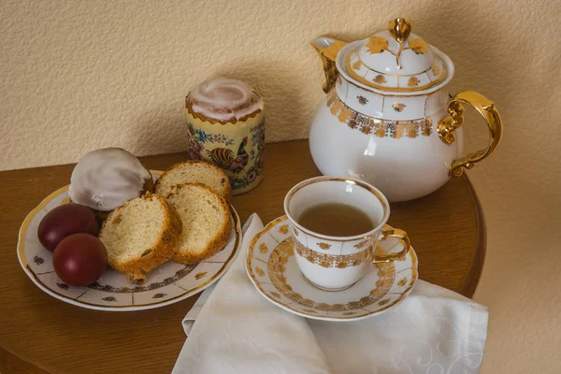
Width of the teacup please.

8.8cm

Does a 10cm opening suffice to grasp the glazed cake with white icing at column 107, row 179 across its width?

yes

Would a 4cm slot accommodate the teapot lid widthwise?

no

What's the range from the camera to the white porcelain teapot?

83.9cm

